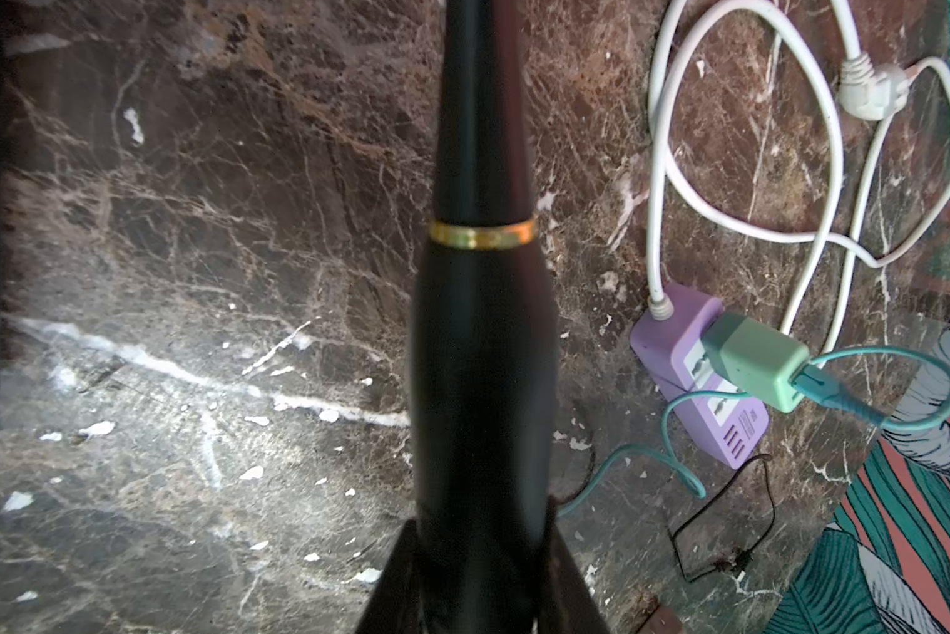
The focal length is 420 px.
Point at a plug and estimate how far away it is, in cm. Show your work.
Location: (872, 97)
Opposite edges: (840, 77), (905, 102)
Size in the image = √((905 − 840)² + (102 − 77)²) = 70 px
Physical size ≈ 4.8 cm
Distance from the camera = focal length × physical size ÷ size in the image = 420 × 4.8 ÷ 70 = 28.8 cm
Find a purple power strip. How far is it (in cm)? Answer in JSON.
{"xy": [725, 426], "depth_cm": 30.0}
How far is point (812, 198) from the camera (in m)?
0.335
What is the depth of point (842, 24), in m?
0.276
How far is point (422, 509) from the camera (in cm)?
6.4
